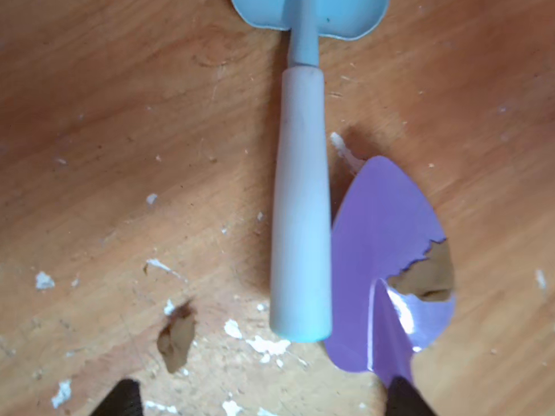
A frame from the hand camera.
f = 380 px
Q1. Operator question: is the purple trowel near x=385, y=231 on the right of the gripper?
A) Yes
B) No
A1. A

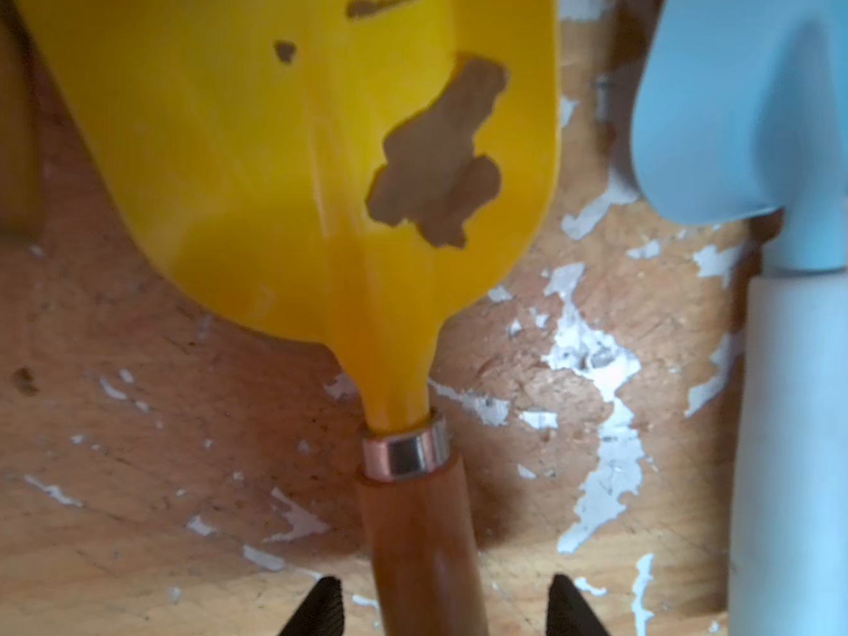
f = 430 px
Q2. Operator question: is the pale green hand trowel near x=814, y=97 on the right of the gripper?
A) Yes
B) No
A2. A

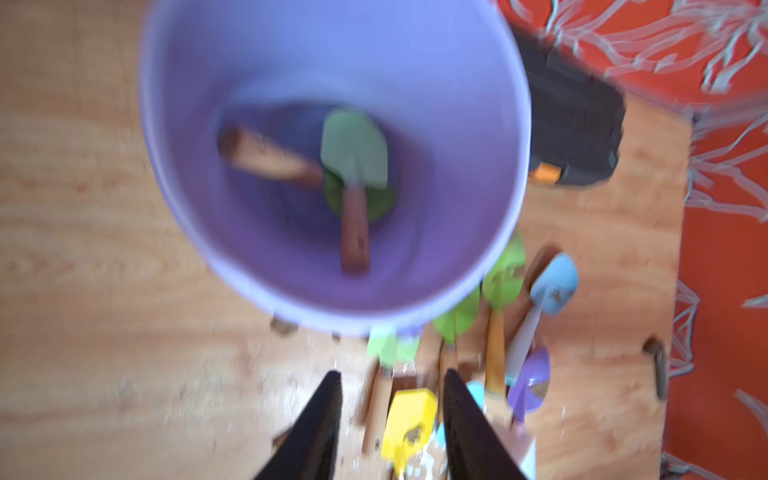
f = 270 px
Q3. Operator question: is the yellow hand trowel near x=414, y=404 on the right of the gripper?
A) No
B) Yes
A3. B

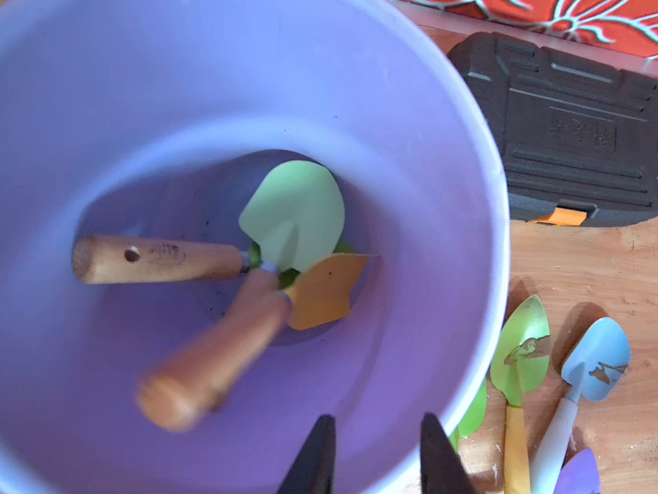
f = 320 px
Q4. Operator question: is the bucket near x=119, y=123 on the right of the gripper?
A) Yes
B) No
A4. B

